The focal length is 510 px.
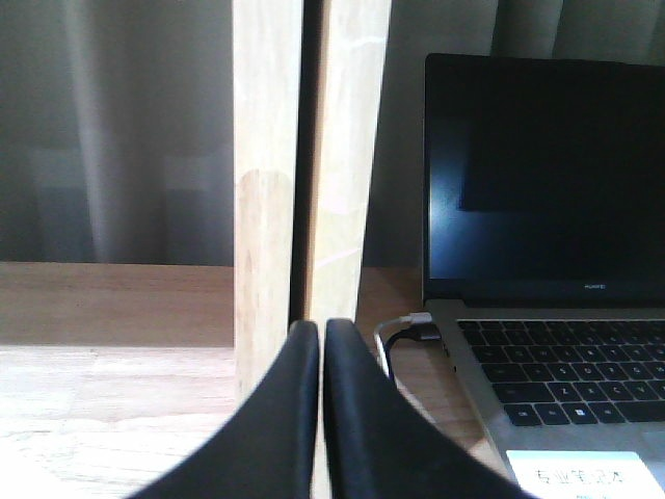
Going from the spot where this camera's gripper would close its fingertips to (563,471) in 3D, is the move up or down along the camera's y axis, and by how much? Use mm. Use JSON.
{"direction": "down", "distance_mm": 108}

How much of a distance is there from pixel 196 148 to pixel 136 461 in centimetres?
32.7

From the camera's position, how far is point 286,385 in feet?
0.281

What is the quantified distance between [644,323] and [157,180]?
1.563ft

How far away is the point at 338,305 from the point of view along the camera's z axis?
16.9 centimetres

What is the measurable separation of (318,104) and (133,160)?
1.393 feet

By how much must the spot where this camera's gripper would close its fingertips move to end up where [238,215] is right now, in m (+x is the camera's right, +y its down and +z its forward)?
(-0.024, -0.033, 0.030)

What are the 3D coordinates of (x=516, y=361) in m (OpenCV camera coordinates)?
(0.143, 0.097, 0.373)

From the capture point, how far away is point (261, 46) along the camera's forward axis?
13.5 cm

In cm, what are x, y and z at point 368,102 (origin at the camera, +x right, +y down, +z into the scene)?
(1.4, -3.6, 14.9)

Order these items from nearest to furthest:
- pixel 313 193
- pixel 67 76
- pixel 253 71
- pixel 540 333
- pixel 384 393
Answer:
1. pixel 384 393
2. pixel 253 71
3. pixel 313 193
4. pixel 540 333
5. pixel 67 76

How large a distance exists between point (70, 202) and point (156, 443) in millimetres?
332

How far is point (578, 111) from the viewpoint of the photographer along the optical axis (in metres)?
0.426

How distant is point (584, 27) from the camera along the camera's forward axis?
492mm

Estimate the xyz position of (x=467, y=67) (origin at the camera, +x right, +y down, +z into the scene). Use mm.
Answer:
(120, -131, 418)

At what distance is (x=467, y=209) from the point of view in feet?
1.419

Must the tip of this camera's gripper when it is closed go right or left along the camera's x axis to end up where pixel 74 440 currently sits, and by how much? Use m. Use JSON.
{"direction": "left", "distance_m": 0.143}

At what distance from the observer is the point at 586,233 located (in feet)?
1.465

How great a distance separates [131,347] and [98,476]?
113 mm

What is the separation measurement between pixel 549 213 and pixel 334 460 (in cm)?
41.0

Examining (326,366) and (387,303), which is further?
(387,303)

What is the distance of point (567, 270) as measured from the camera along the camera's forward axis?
450 millimetres

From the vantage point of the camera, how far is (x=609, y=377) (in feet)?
1.186

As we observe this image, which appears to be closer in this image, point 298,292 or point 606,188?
point 298,292

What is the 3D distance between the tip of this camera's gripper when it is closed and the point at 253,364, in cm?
5.3

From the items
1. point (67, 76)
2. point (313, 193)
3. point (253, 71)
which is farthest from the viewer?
point (67, 76)

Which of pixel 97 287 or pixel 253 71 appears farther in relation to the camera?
pixel 97 287
